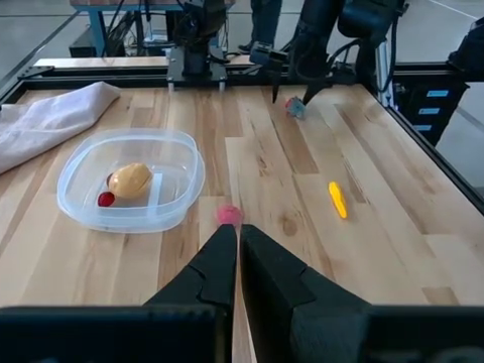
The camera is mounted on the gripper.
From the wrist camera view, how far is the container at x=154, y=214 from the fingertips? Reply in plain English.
Close to 0.288 meters.

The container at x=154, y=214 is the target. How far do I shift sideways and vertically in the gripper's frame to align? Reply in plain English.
Shift 0.080 meters left and 0.109 meters down.

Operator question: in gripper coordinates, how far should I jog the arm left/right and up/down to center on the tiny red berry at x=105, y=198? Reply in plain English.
Move 0.150 meters left and 0.104 meters down.

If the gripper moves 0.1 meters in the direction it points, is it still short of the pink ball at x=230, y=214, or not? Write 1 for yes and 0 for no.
1

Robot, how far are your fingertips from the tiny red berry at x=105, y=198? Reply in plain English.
Looks like 0.343 meters.

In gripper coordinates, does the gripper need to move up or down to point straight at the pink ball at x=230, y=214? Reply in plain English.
Shift down.

